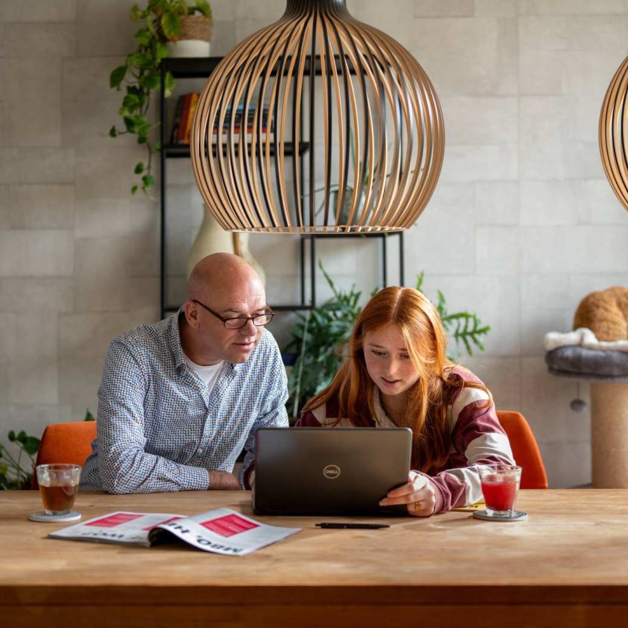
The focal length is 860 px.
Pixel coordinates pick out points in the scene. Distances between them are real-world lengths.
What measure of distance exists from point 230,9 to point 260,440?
292 centimetres

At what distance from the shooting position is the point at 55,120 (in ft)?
13.3

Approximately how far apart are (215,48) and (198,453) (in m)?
2.41

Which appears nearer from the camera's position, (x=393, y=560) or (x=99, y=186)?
(x=393, y=560)

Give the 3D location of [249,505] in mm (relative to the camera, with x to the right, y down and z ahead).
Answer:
(-138, 407, 1822)

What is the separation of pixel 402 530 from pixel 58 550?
0.62 metres

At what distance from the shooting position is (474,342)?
4062 millimetres

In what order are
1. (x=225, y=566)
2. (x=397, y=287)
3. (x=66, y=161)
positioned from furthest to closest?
(x=66, y=161), (x=397, y=287), (x=225, y=566)

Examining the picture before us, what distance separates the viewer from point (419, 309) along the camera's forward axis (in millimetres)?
2145

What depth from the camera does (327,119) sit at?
1.56 metres

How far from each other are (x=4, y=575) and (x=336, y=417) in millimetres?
1027

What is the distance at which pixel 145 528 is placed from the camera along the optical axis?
62.9 inches

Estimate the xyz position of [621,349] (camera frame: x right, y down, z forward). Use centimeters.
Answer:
(132, 15, 370)

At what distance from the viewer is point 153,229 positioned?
4098 millimetres

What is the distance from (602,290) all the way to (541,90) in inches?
39.2

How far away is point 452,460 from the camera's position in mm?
2080

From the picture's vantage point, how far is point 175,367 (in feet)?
7.37

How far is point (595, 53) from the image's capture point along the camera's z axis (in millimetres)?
4082

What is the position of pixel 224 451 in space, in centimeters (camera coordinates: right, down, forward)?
(-24, 37, 232)

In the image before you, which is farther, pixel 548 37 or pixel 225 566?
pixel 548 37

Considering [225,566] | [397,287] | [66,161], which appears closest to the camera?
[225,566]

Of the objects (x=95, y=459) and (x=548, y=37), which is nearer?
(x=95, y=459)

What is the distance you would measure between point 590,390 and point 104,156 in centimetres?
255
